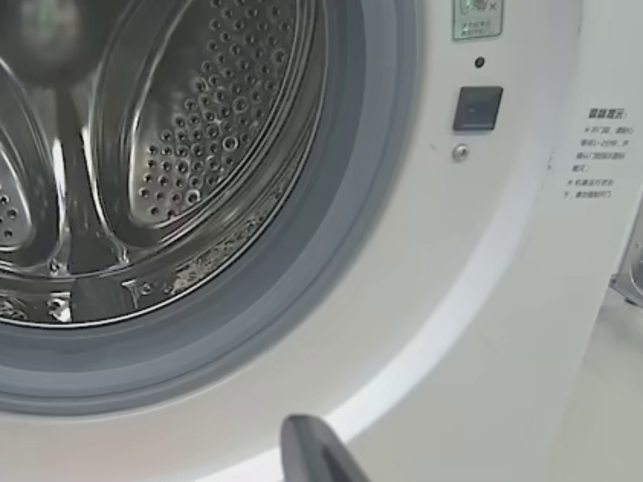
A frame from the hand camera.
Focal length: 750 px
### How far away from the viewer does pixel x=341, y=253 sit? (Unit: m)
Roughly 0.394 m.

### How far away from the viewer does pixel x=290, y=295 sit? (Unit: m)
Roughly 0.394 m.

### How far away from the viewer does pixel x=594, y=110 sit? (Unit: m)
Roughly 0.389 m.

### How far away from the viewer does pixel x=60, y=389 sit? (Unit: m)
Roughly 0.377 m.

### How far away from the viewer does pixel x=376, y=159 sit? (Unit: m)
Roughly 0.380 m.

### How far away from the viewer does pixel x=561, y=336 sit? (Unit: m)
Roughly 0.444 m.

